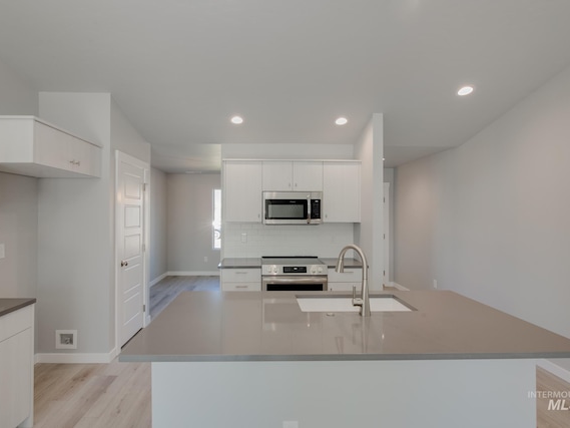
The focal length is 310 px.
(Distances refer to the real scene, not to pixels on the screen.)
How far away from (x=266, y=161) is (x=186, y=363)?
3000mm

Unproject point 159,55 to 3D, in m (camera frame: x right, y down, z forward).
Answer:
(-1.05, -1.32, 2.62)

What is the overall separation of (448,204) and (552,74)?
2.06m

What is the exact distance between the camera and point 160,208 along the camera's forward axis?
6.86 m

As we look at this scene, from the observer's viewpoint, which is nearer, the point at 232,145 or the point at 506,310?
the point at 506,310

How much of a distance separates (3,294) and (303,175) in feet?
10.5

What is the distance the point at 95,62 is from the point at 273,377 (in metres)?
2.86

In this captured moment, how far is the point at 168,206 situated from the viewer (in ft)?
24.0

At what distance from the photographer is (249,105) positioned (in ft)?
11.2

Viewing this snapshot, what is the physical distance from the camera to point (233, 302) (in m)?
1.93

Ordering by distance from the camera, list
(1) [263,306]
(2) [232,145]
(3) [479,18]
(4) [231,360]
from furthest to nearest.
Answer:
(2) [232,145] > (3) [479,18] > (1) [263,306] > (4) [231,360]

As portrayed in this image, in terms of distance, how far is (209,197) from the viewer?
730 cm

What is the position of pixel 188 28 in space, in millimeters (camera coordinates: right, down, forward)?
(-722, -1389, 2349)

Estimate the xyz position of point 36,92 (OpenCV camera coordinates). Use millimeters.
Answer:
(-2402, -1171, 3011)

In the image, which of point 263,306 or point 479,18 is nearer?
point 263,306

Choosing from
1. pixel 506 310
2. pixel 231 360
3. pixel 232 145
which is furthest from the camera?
pixel 232 145

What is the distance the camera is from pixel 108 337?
3.11 m

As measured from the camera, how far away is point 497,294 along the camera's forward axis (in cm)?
368

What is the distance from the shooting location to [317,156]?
4.40 m

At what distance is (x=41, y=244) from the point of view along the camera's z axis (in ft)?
10.0

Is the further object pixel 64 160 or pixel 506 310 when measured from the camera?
pixel 506 310

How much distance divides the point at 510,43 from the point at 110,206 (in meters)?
3.83

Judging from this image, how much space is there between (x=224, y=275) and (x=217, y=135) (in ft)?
5.81
